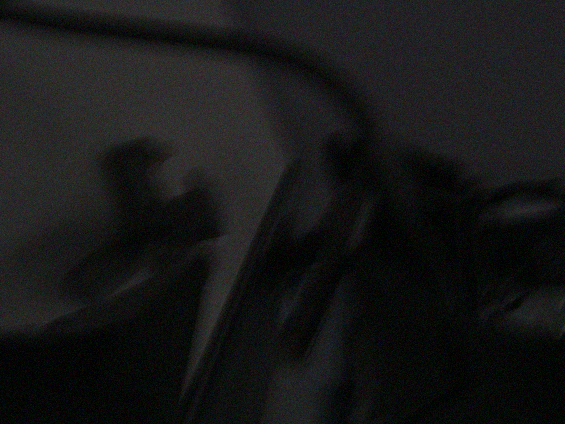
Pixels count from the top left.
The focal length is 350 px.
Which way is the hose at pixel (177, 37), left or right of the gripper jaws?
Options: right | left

left

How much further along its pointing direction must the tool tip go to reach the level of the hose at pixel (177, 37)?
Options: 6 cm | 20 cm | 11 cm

11 cm

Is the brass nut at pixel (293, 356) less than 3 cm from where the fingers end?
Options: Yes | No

No

